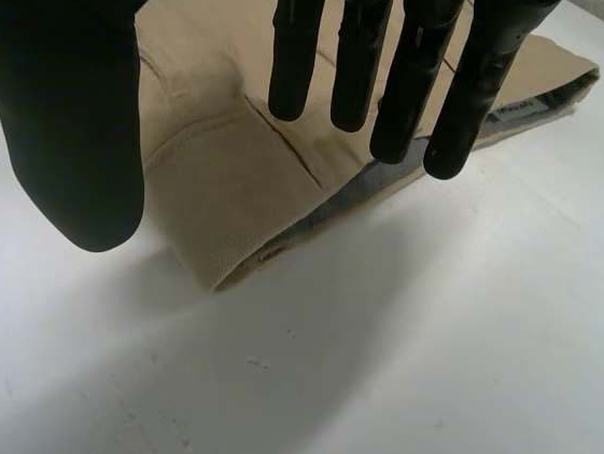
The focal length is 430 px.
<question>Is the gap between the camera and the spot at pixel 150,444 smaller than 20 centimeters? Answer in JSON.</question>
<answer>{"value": true}</answer>
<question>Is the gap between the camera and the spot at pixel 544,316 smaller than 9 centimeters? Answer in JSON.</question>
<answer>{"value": false}</answer>
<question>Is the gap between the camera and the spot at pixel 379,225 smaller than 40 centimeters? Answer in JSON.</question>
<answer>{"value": true}</answer>
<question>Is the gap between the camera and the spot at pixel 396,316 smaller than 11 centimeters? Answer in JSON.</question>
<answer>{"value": false}</answer>
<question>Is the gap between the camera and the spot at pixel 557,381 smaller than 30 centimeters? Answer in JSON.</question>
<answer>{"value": true}</answer>
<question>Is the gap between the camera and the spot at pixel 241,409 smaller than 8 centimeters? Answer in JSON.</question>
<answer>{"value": false}</answer>
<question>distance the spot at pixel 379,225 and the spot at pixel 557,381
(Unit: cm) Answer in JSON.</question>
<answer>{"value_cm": 9.3}</answer>
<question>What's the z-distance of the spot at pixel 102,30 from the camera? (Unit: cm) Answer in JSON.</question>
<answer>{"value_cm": 5.9}</answer>
